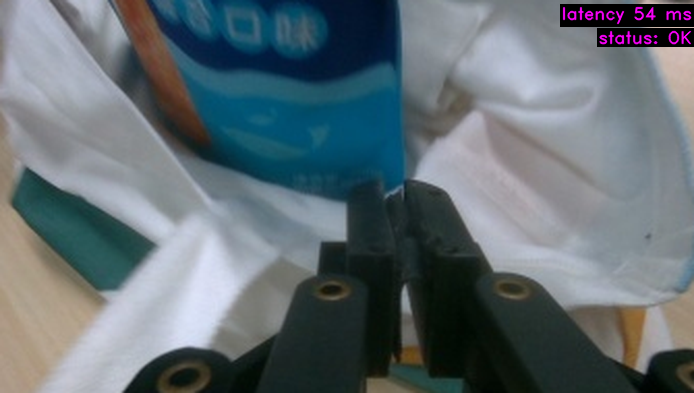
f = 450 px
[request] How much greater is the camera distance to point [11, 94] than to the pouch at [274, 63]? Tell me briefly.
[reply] Roughly 2.0 cm.
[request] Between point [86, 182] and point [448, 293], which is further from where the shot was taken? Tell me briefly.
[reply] Point [86, 182], I'd say.
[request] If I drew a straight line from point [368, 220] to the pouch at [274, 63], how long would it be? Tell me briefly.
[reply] Around 6.6 cm, point to point.
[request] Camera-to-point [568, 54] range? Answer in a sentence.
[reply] I'd say 15.8 cm.
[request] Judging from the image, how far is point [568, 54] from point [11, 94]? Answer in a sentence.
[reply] The distance is about 19.3 cm.
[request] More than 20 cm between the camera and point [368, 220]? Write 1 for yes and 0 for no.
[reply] 0
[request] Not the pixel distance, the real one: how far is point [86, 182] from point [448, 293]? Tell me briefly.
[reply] Around 14.2 cm, point to point.
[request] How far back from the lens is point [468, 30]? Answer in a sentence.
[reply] That's 17.4 cm.
